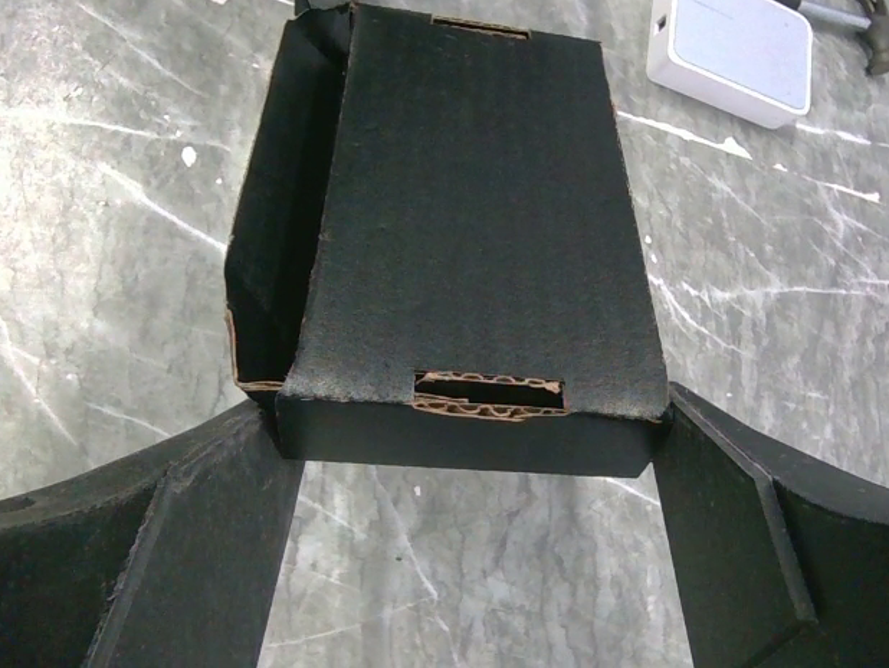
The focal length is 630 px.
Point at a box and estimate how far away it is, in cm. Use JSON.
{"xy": [442, 318], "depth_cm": 12.5}
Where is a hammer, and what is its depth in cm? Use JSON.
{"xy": [873, 23], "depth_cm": 42.7}
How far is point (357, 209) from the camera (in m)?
0.14
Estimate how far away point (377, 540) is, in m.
0.27
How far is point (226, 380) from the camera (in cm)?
25.3
